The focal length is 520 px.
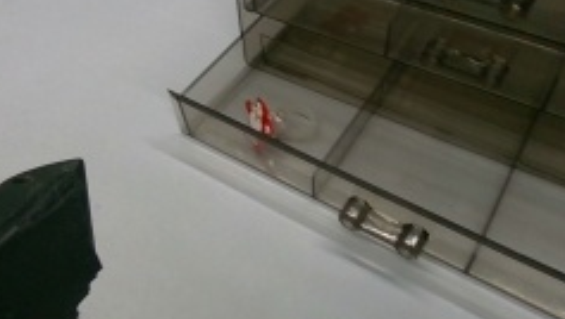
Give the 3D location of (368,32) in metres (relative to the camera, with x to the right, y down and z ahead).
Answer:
(0.039, -0.058, 0.232)

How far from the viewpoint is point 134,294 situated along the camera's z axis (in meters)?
0.210

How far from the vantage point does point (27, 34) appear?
12.64 inches

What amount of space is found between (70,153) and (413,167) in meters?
0.168

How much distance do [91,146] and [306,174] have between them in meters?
0.113

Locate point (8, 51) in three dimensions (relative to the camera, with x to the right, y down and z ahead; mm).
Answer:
(-164, -65, 312)

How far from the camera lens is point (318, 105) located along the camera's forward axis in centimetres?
27.1

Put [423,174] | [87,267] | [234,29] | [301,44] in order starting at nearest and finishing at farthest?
[87,267] → [423,174] → [301,44] → [234,29]

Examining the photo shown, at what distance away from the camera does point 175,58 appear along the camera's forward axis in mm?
302

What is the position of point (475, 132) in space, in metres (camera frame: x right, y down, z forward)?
(0.095, -0.013, 0.250)

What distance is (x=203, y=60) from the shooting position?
11.81 inches

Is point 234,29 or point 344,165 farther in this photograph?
point 234,29

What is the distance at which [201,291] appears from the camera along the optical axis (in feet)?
0.688

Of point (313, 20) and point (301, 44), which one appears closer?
point (313, 20)

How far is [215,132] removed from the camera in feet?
0.795

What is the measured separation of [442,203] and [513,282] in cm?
5.1

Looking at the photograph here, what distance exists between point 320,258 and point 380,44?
99 mm

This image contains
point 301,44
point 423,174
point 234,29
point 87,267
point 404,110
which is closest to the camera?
point 87,267

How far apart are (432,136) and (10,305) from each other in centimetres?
21.9

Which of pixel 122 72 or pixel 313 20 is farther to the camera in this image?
pixel 122 72

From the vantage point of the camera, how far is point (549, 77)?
195 millimetres

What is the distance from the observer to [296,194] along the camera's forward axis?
0.781 ft

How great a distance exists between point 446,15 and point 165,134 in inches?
5.76
